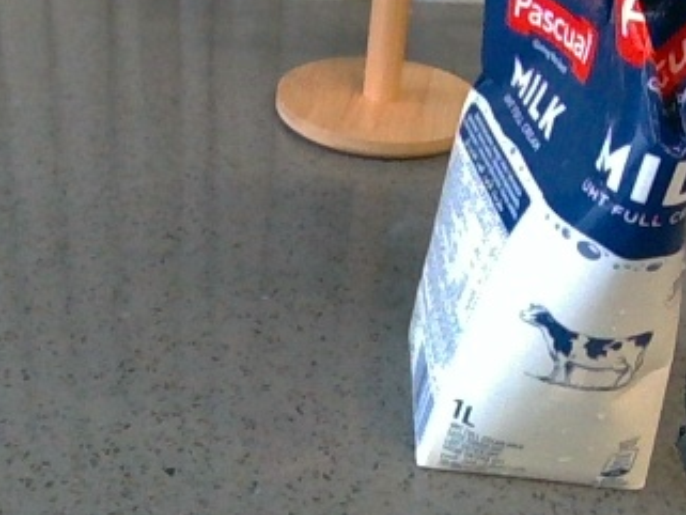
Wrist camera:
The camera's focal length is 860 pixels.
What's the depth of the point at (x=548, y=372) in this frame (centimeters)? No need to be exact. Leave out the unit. 25
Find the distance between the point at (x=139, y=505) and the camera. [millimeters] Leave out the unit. 270
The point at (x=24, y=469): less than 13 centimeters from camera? No.
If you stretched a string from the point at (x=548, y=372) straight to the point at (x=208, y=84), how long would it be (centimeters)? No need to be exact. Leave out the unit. 37
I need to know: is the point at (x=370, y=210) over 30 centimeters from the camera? Yes.
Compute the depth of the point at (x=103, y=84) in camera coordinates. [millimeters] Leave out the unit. 540
